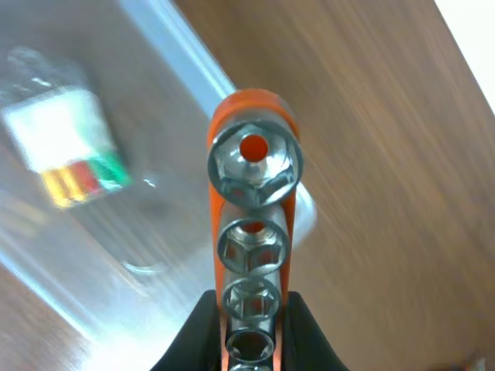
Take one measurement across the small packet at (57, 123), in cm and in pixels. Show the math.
Real span ~ 14.2 cm
Edge pixels: (15, 47), (96, 195)
Span in pixels = sqrt((96 - 15)**2 + (195 - 47)**2) = 169 px
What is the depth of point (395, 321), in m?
0.408
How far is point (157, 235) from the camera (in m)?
0.328
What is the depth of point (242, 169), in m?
0.064
